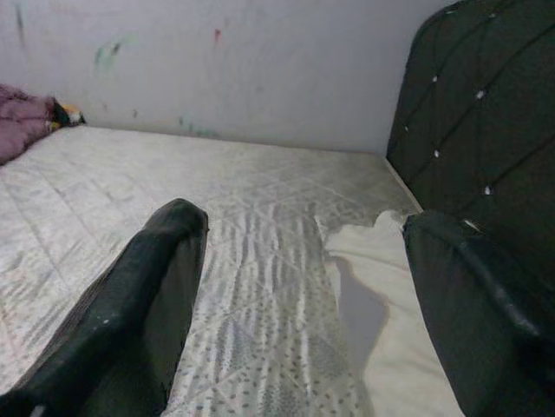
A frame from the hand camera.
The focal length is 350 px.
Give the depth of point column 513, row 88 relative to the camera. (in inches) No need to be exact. 28
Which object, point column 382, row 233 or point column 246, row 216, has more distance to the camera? point column 246, row 216
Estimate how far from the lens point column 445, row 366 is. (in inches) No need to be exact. 3
